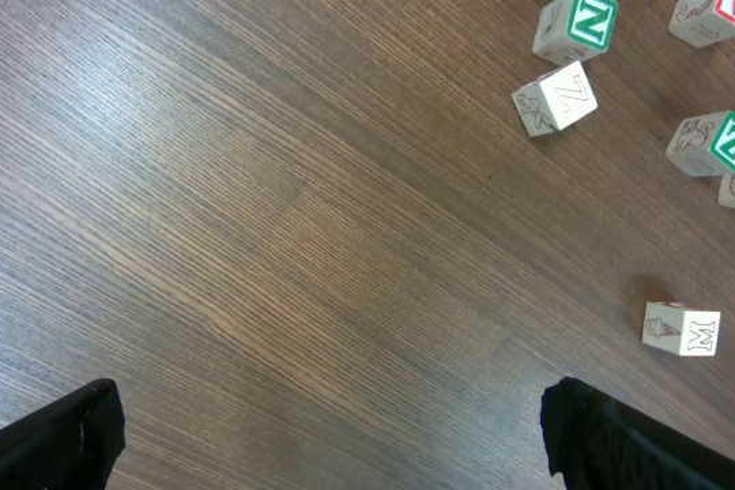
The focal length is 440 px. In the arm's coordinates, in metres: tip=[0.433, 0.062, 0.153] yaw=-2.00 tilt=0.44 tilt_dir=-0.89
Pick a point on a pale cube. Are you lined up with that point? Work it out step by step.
Pale cube: at (682, 327)
Where the gripper would land: (279, 286)
Error right in the picture ≈ 0.257 m
Error up in the picture ≈ -0.028 m
Picture right, in the arm's axes = (cos(yaw), sin(yaw)) = (cos(-2.00), sin(-2.00)) = (-0.416, -0.909)
Picture up, in the arm's axes = (-sin(yaw), cos(yaw)) = (0.909, -0.416)
Move = error right * picture right + error up * picture up = 0.257 * (-0.416, -0.909) + (-0.028) * (0.909, -0.416) = (-0.132, -0.222) m
Target = tip + move = (0.433, 0.062) + (-0.132, -0.222) = (0.301, -0.160) m
Length of the move = sqrt((-0.132)^2 + (-0.222)^2) = 0.258 m
Lined up (within 0.02 m)? 0.258 >= 0.02, so no
